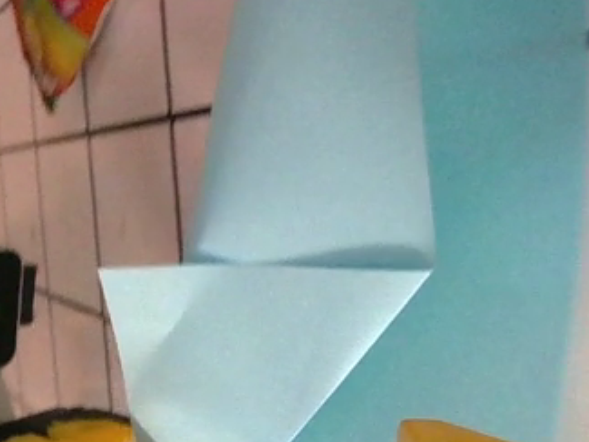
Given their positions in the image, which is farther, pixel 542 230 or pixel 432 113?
pixel 432 113

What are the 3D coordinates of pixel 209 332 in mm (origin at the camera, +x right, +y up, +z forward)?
(-21, -27, 173)

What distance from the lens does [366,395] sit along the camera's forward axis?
0.214 meters

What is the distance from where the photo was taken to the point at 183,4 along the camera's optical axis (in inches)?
10.99

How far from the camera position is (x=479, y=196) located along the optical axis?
173mm

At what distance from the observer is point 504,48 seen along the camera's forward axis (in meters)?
0.162

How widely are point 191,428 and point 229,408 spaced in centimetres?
1.5

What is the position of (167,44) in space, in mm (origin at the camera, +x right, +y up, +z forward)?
(-53, 74, 295)

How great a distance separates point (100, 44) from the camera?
0.353m

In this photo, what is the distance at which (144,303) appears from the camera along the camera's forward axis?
0.182m

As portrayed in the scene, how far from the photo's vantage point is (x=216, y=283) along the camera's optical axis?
0.556ft

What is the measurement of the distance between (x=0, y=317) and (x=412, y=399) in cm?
13.5

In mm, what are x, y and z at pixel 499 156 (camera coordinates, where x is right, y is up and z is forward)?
(47, 15, 167)

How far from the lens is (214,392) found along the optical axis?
0.174 meters

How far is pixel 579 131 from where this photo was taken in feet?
0.493

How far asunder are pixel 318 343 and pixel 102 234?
24.7 centimetres

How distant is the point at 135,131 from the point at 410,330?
183 mm

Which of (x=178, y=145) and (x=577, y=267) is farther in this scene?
(x=178, y=145)

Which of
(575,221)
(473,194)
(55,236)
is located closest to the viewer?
(575,221)

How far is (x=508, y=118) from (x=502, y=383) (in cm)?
6.2

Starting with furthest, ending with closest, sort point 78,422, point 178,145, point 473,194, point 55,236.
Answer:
point 55,236 > point 178,145 > point 78,422 > point 473,194

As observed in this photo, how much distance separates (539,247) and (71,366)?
1.161 feet

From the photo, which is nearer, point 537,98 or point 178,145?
point 537,98
